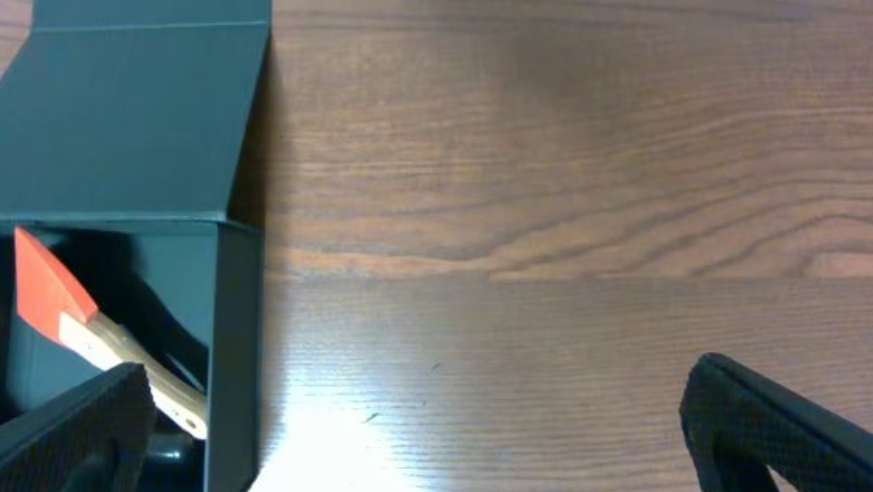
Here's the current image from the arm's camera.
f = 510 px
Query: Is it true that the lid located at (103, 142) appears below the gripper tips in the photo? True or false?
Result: False.
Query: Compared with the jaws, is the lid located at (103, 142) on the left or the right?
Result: Pretty sure it's left.
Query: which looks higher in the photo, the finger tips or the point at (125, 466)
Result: The finger tips are higher in the photo.
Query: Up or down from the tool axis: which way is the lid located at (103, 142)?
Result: It's down.
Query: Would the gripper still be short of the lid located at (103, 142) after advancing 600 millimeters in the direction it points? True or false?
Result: false
